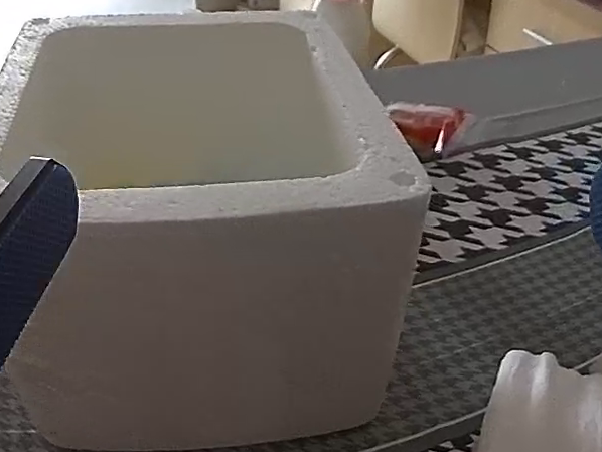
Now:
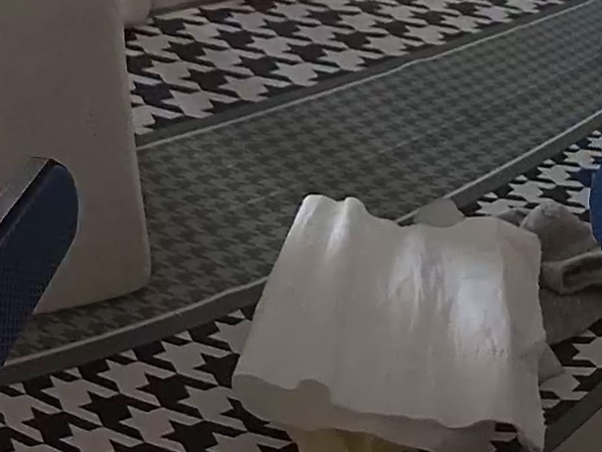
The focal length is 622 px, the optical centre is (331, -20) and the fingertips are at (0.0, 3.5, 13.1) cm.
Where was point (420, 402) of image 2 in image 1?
out of view
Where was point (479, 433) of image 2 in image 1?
out of view
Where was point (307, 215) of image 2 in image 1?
[513, 367]
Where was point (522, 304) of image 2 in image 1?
out of view
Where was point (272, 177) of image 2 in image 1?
[472, 331]
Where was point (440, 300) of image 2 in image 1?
out of view
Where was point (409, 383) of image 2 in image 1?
out of view
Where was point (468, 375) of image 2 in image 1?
out of view
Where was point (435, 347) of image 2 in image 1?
out of view
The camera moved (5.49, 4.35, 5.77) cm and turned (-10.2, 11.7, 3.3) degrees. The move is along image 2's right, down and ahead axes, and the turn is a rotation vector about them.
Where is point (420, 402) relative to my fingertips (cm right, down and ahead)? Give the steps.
Same point in image 1: out of view, so can't triangulate
Depth by eye ≈ 15.8 cm
Right of the camera ≈ 2.7 cm
Down from the camera ≈ 13.0 cm
Offset = (right, down, depth) - fingertips = (2.7, 13.0, 15.8) - (0.0, 3.5, 13.1) = (2.7, 9.5, 2.7) cm
Between the fingers? no
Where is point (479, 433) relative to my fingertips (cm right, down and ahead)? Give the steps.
Same point in image 1: out of view, so can't triangulate
Depth by eye ≈ 15.0 cm
Right of the camera ≈ 4.6 cm
Down from the camera ≈ 14.0 cm
Offset = (right, down, depth) - fingertips = (4.6, 14.0, 15.0) - (0.0, 3.5, 13.1) = (4.6, 10.5, 1.9) cm
Between the fingers? no
